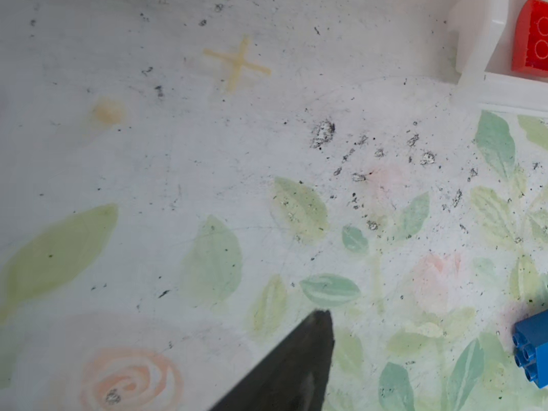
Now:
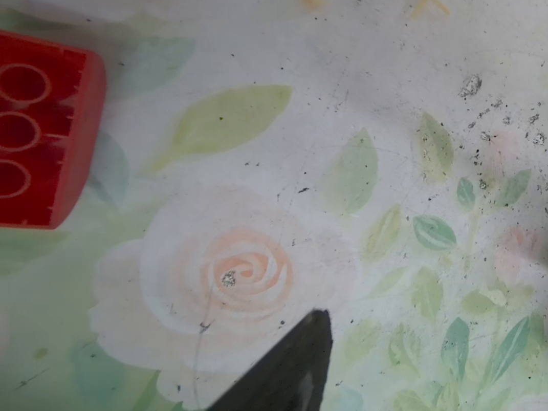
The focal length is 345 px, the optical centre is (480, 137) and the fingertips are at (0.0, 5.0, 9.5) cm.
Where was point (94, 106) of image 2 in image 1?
out of view
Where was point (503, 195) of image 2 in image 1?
[402, 228]
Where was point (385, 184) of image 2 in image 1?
[254, 260]
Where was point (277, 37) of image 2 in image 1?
[83, 161]
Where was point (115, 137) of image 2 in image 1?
out of view
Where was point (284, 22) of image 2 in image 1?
[86, 145]
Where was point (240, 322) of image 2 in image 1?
out of view
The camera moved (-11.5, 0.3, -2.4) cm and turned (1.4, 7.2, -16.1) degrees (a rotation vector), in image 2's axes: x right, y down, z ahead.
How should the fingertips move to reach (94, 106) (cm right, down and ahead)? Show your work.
In image 1: out of view, so can't triangulate
Depth ≈ 13.5 cm
Right of the camera = (x - centre x) * depth / focal length = (94 - 480) * 13.5 / 345 = -15.1 cm
Down from the camera = (y - centre y) * depth / focal length = (106 - 137) * 13.5 / 345 = -1.2 cm
From the fingertips = (right, down, depth) - fingertips = (-15.1, -1.2, 13.5) - (0.0, 5.0, 9.5) = (-15.1, -6.2, 4.0) cm
Between the fingers? no
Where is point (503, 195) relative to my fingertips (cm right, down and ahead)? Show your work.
In image 1: (402, 228)
Lens distortion: small
Corrected for the turn = (402, 228) rotated by (-1.4, -7.2, 16.1) degrees = (330, 208)
Shift in x = 330 - 503 = -173 px
Pixels from centre = 330 - 480 = -150 px
Depth = (focal length * move right - pixels from centre * move ahead) / shift = (345 * (-11.5) - (-150) * (-2.4)) / (-173) = (-3967.5 - 360) / (-173) = -4327.5 / (-173) = 25.0 cm
Right of the camera ≈ 1.7 cm
Down from the camera ≈ 4.0 cm
From the fingertips = (right, down, depth) - fingertips = (1.7, 4.0, 25.0) - (0.0, 5.0, 9.5) = (1.7, -1.0, 15.5) cm
Between the fingers? no
